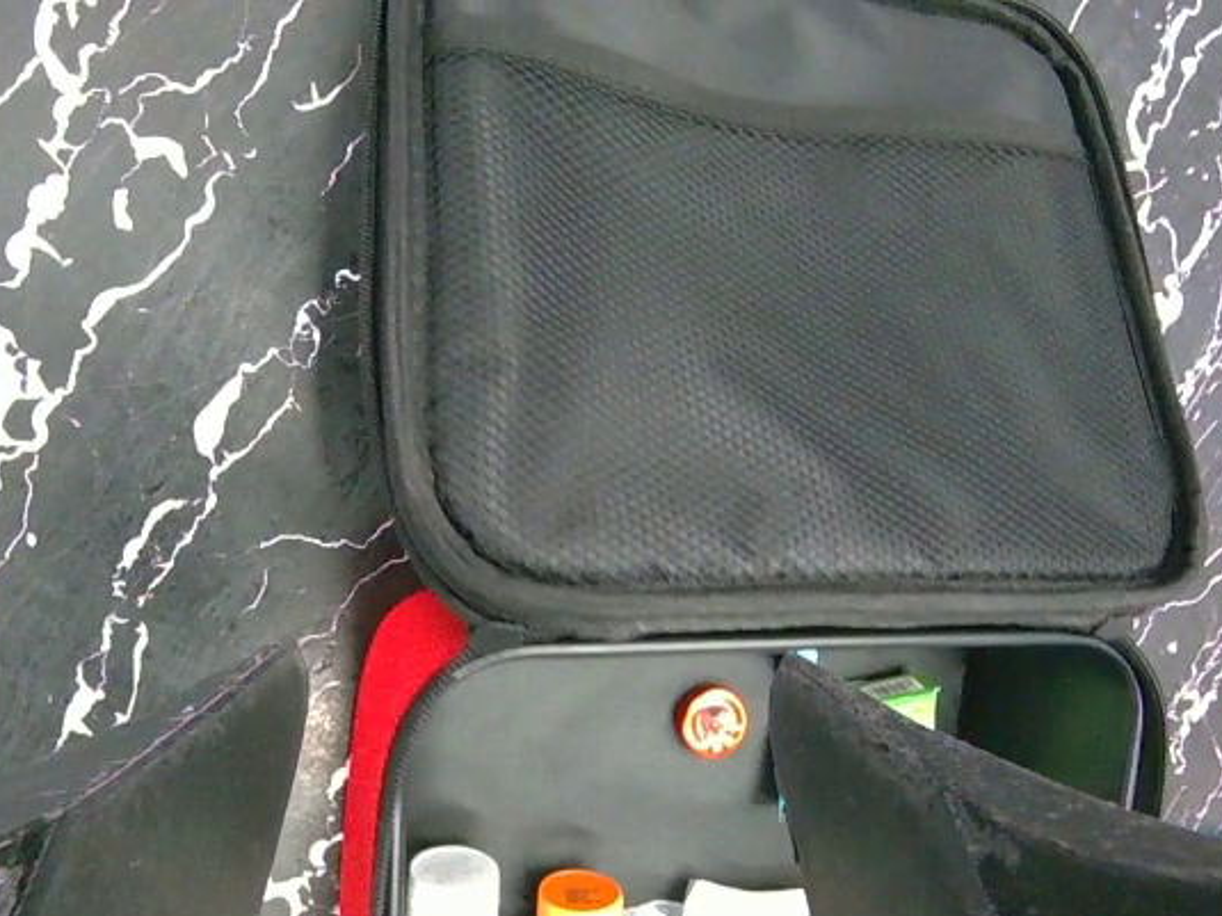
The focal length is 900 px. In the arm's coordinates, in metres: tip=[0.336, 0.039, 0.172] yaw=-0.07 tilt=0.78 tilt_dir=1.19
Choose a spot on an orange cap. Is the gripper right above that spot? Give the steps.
Orange cap: pixel (583, 903)
Spot straight below the gripper: (459, 598)
Offset right in the image ≈ 0.051 m
Offset up in the image ≈ -0.114 m
Image right, in the arm's axes = (cos(yaw), sin(yaw)) = (cos(-0.07), sin(-0.07)) = (0.998, -0.070)
Image up, in the arm's axes = (-sin(yaw), cos(yaw)) = (0.070, 0.998)
Move = offset right · image right + offset up · image up = 0.051 · (0.998, -0.070) + (-0.114) · (0.070, 0.998) = (0.043, -0.117) m
Goal = tip + move = (0.336, 0.039) + (0.043, -0.117) = (0.379, -0.078) m
Length of the move = √(0.043² + (-0.117)²) = 0.125 m
Lined up (within 0.02 m)? 0.125 ≥ 0.02, so no
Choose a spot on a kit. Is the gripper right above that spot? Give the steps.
Kit: pixel (766, 348)
Spot straight below the gripper: (459, 598)
Offset right in the image ≈ 0.089 m
Offset up in the image ≈ 0.061 m
Image right, in the arm's axes = (cos(yaw), sin(yaw)) = (cos(-0.07), sin(-0.07)) = (0.998, -0.070)
Image up, in the arm's axes = (-sin(yaw), cos(yaw)) = (0.070, 0.998)
Move = offset right · image right + offset up · image up = 0.089 · (0.998, -0.070) + 0.061 · (0.070, 0.998) = (0.093, 0.055) m
Goal = tip + move = (0.336, 0.039) + (0.093, 0.055) = (0.429, 0.094) m
Length of the move = √(0.093² + 0.055²) = 0.108 m
Lined up (within 0.02 m)? 0.108 ≥ 0.02, so no
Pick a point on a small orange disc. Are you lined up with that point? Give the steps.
Small orange disc: pixel (709, 713)
Spot straight below the gripper: (459, 598)
Offset right in the image ≈ 0.106 m
Offset up in the image ≈ -0.062 m
Image right, in the arm's axes = (cos(yaw), sin(yaw)) = (cos(-0.07), sin(-0.07)) = (0.998, -0.070)
Image up, in the arm's axes = (-sin(yaw), cos(yaw)) = (0.070, 0.998)
Move = offset right · image right + offset up · image up = 0.106 · (0.998, -0.070) + (-0.062) · (0.070, 0.998) = (0.101, -0.069) m
Goal = tip + move = (0.336, 0.039) + (0.101, -0.069) = (0.437, -0.030) m
Length of the move = √(0.101² + (-0.069)²) = 0.122 m
Lined up (within 0.02 m)? 0.122 ≥ 0.02, so no
